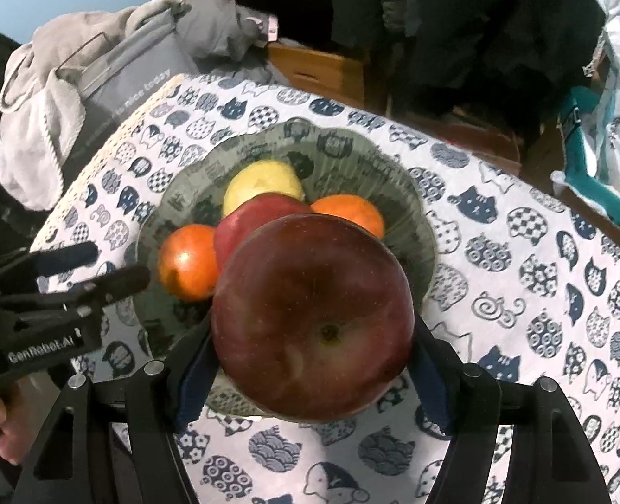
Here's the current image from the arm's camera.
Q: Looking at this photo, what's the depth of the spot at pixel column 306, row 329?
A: 0.076 m from the camera.
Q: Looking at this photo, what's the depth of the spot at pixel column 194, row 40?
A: 0.496 m from the camera.
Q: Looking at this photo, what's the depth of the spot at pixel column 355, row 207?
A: 0.199 m from the camera.
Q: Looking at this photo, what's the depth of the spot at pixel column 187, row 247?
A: 0.199 m from the camera.
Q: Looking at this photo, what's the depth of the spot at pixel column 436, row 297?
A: 0.207 m from the camera.
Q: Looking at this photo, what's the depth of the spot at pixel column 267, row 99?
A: 0.317 m from the camera.
